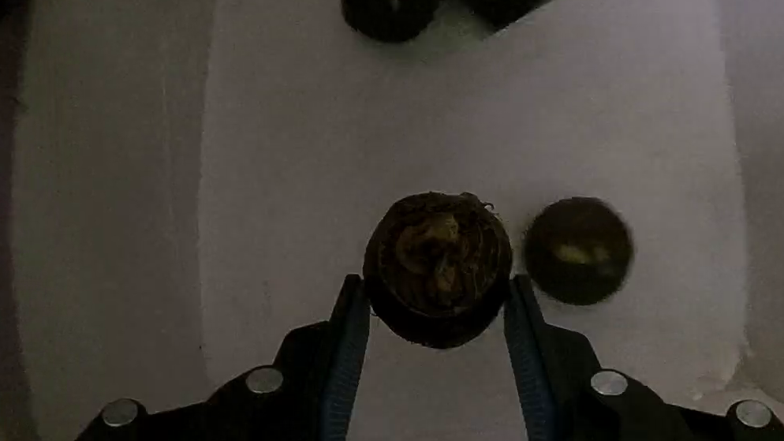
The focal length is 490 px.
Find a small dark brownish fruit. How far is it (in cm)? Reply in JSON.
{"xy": [439, 254], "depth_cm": 10.9}
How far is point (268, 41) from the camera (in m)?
0.187
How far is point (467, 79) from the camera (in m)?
0.187
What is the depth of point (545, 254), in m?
0.167
